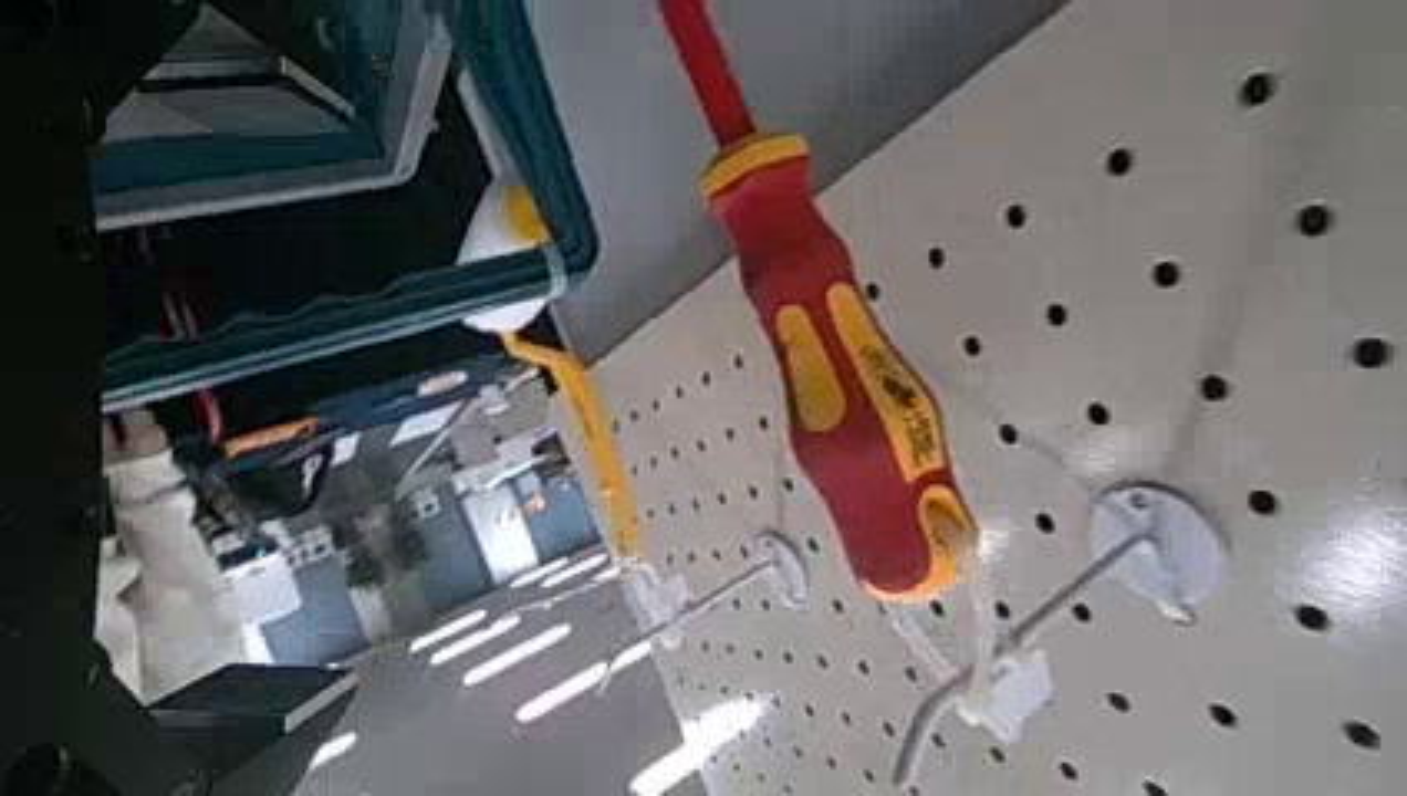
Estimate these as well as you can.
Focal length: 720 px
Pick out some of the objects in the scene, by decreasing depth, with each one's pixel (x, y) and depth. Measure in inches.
metal pegboard hook: [784, 568], 13.2 in
metal pegboard hook: [1156, 542], 7.4 in
white pegboard: [1159, 240], 6.6 in
red and yellow screwdriver: [867, 432], 5.4 in

